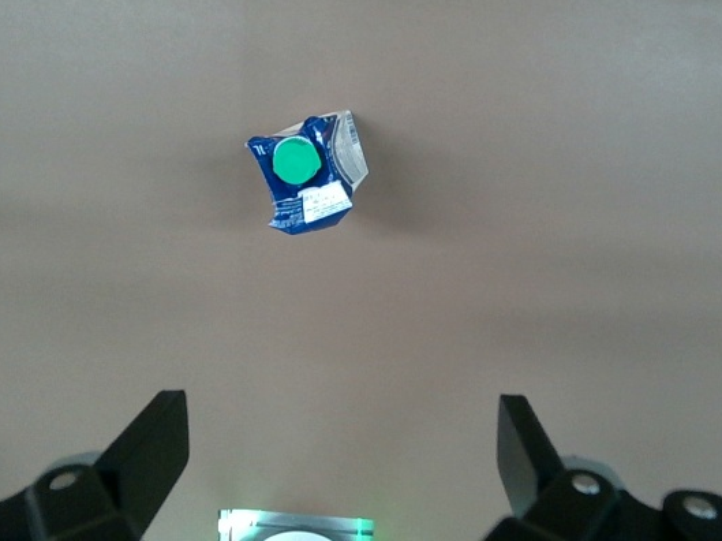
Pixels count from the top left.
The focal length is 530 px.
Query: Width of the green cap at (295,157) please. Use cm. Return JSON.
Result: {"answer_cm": 3.5}
